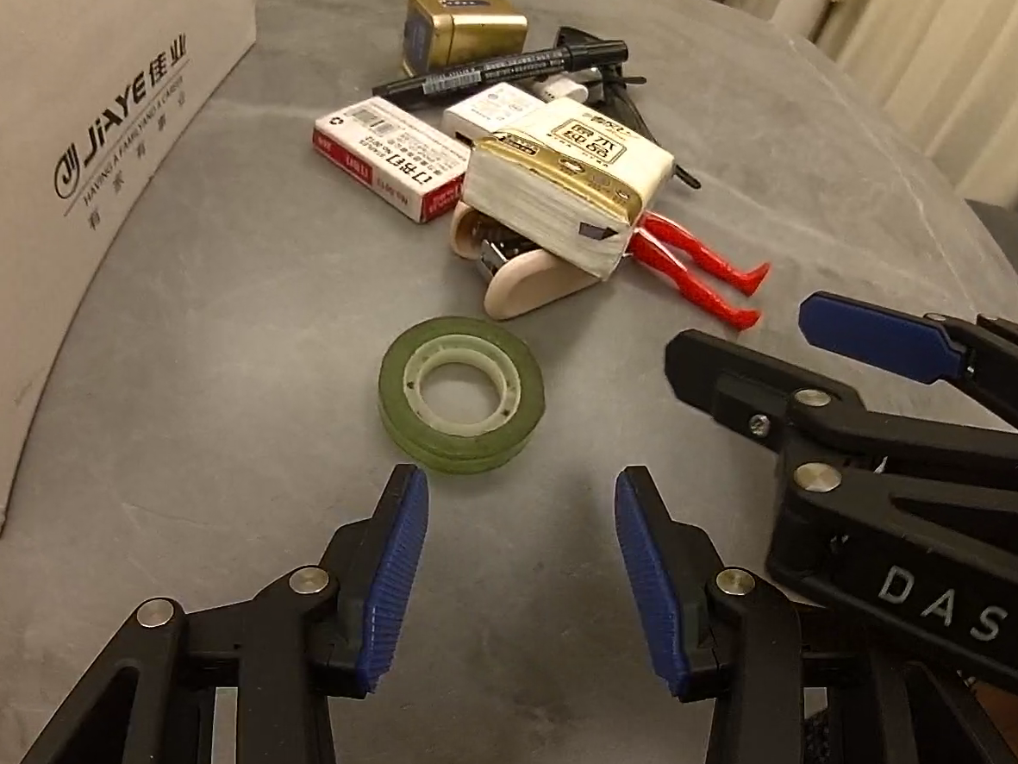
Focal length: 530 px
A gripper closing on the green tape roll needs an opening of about 4.6cm.
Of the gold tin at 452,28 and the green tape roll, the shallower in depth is the green tape roll.
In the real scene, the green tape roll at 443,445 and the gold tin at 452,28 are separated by 20.1cm, point to point.
